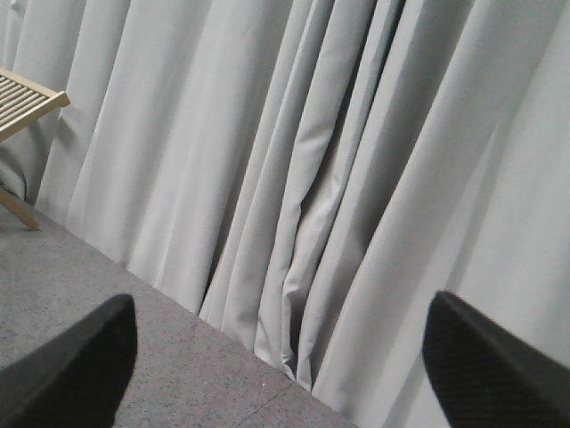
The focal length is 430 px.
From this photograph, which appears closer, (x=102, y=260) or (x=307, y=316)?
(x=307, y=316)

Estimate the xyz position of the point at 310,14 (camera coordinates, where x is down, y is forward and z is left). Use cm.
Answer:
(-25.8, 59.5, -3.0)

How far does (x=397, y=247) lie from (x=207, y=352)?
0.319m

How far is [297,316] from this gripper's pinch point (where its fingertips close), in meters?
0.535

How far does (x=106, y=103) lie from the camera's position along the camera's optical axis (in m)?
0.813

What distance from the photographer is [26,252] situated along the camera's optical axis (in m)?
0.764

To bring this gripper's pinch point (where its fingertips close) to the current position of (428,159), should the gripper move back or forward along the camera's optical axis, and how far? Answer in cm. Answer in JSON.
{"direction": "forward", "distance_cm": 42.2}

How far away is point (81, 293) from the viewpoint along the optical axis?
695mm

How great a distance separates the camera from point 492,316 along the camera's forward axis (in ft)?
1.760

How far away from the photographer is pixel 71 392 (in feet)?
0.266

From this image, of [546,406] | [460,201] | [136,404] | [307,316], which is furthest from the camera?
[307,316]

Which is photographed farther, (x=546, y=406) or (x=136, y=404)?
(x=136, y=404)

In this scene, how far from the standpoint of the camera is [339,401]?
0.620 meters

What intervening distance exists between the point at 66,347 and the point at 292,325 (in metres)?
0.577

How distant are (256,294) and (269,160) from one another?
8.43 inches

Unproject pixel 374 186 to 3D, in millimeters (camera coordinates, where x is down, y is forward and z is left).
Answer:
(-24, 576, -114)

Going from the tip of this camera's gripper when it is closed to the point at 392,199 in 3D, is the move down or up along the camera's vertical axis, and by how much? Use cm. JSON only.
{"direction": "up", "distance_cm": 3.9}

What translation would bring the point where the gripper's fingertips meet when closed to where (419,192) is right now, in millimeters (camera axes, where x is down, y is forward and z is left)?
(-48, 433, -164)

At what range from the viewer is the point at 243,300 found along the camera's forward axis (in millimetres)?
687

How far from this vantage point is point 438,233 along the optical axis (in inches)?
22.50

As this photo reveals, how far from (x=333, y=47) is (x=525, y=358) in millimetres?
556

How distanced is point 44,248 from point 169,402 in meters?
0.435

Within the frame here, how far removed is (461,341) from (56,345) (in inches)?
3.31

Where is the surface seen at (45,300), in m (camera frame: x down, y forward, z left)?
(0.140, 0.649, 0.358)

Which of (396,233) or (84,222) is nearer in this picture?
(396,233)

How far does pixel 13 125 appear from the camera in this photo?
0.763 m

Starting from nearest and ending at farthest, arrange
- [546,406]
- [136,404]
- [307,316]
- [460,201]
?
[546,406] < [136,404] < [460,201] < [307,316]
